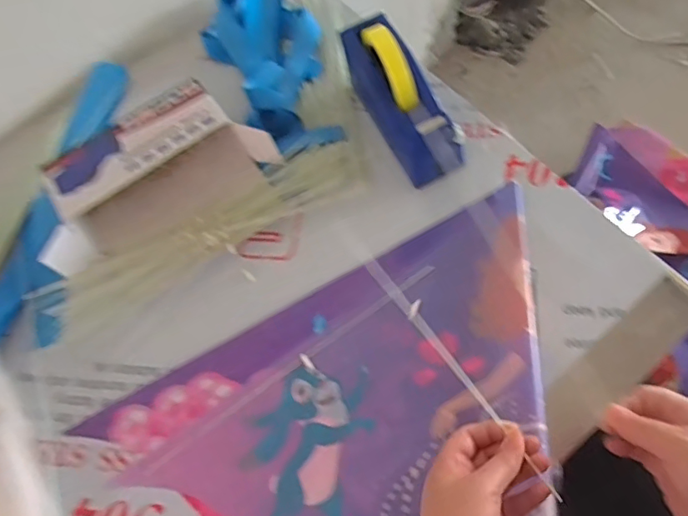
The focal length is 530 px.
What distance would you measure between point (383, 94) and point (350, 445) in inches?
15.17

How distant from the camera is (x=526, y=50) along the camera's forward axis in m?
1.241

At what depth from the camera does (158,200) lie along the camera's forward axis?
704 mm

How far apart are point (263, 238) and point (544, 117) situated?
804 millimetres

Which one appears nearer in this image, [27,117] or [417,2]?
[27,117]

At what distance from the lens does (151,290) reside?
64.7 cm

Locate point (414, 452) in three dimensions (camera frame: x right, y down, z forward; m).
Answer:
(0.071, 0.190, 0.520)

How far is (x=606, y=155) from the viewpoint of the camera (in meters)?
0.918

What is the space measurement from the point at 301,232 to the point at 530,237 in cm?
27.2

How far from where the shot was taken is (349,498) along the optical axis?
1.703 ft

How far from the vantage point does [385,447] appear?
0.531m

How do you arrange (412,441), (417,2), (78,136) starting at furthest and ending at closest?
(417,2) → (78,136) → (412,441)

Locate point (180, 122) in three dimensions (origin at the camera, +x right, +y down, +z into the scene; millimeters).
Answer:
(-188, -159, 659)

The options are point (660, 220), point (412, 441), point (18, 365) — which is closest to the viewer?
point (412, 441)

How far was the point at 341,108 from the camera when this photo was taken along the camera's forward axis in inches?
28.38

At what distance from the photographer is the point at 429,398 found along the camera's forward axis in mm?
541

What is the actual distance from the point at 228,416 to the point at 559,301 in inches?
14.49

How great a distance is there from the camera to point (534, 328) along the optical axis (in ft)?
1.752

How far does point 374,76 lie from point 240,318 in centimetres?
32.0

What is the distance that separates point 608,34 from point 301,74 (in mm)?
869

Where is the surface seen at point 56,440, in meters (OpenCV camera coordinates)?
(-0.291, 0.188, 0.606)

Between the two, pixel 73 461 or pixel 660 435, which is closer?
pixel 660 435

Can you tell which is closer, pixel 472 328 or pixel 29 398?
pixel 472 328
